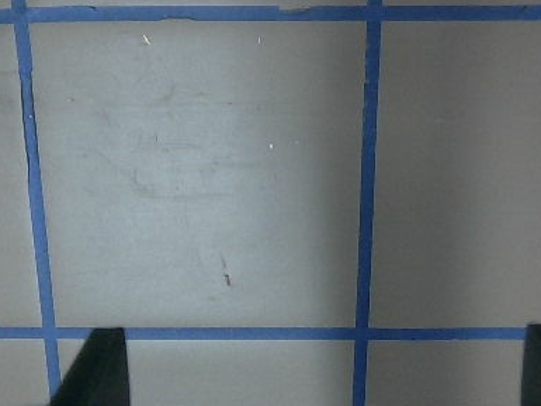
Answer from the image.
What's the as-the-crow-flies distance from pixel (72, 368) to pixel (170, 312)? In cm, please. Answer: About 39.4 centimetres apart.
Estimate how far from the lens pixel (115, 170) is. In cm, please. Answer: 47.9 centimetres or so.
Work out how far pixel (329, 328) is from the camera's viewpoint. In cm, please. Answer: Maybe 51.5 centimetres.
How much distance lies between pixel (115, 170) and pixel (329, 328), point to point? In cm, please. Answer: That's roughly 20.2 centimetres.
depth check: pixel (72, 368) beyond pixel (332, 92)? Write 1 for yes and 0 for no. Answer: 0
